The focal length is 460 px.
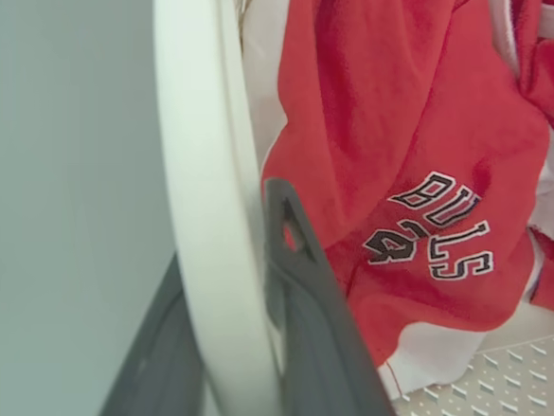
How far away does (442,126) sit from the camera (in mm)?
155

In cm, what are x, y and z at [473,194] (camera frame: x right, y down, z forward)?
(6.6, -0.5, 16.0)

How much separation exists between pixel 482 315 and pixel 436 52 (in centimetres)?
9.8

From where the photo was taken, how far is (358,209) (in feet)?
0.50

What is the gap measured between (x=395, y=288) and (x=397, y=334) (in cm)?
1.7

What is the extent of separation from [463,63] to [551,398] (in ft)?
0.45

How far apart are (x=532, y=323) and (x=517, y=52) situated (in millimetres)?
128

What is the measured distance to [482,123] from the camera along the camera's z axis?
0.16m

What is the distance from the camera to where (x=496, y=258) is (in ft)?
0.55

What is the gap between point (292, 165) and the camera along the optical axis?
0.14m

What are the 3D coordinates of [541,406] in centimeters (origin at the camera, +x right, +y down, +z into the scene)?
(10.4, 7.8, 18.9)

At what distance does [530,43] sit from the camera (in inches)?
6.86

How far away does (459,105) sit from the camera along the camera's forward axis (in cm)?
15.6

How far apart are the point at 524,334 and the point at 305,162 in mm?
157

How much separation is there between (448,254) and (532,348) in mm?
90

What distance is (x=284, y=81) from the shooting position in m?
0.14

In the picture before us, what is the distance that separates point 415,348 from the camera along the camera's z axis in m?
0.20

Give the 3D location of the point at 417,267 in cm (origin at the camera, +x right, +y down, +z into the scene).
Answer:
(5.3, 2.2, 18.0)
